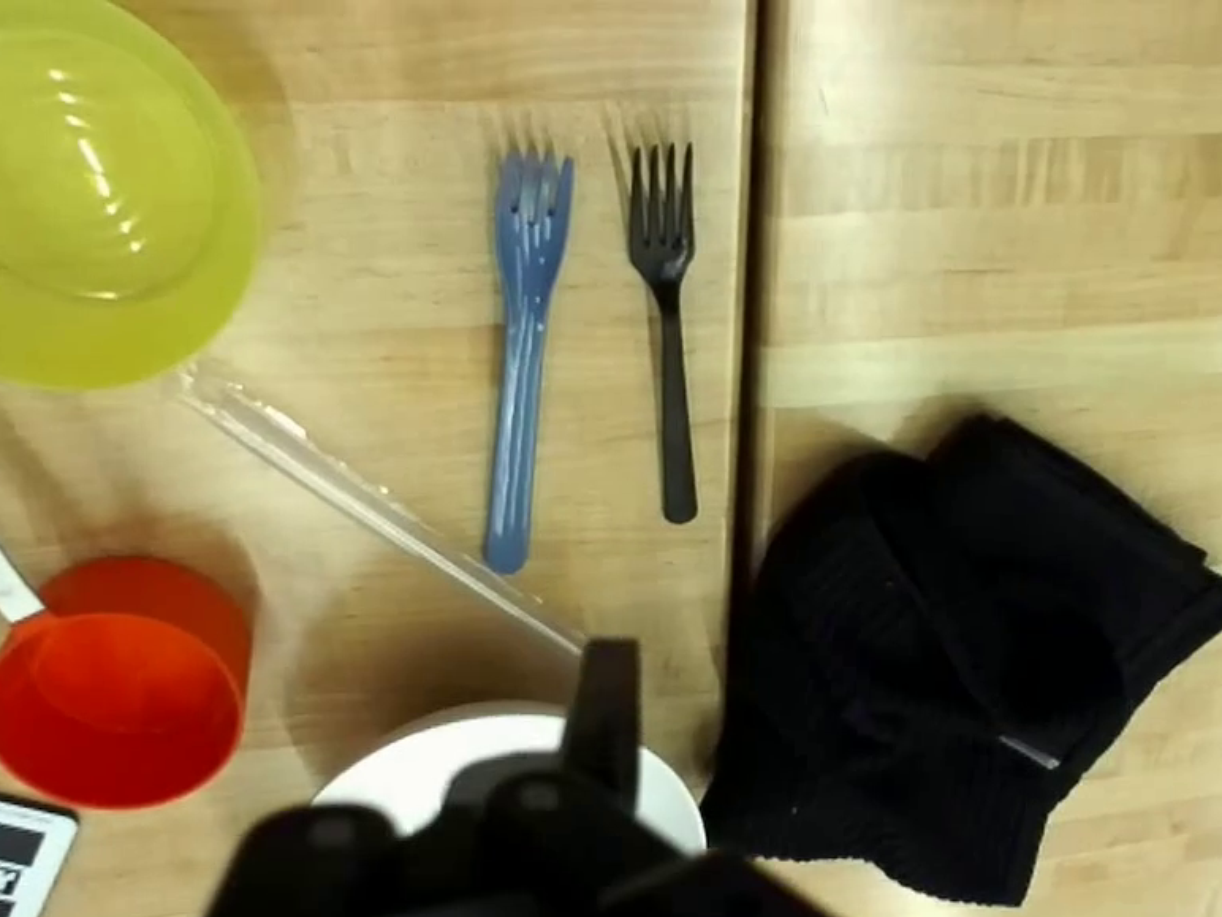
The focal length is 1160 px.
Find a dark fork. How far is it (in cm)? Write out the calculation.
Pixel: (660, 195)
Edges: (659, 148), (666, 519)
Span in pixels = sqrt((666 - 659)^2 + (519 - 148)^2) = 371 px
Real span ≈ 14.9 cm
Distance from the camera = focal length * real span / span in pixels = 1160 * 14.9 / 371 = 46.6 cm
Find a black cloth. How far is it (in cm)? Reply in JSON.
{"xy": [977, 607], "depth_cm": 48.6}
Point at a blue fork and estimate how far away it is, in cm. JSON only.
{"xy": [534, 192], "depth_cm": 41.5}
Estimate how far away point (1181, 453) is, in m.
0.553
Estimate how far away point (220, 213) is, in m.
0.388
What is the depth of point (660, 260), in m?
0.439
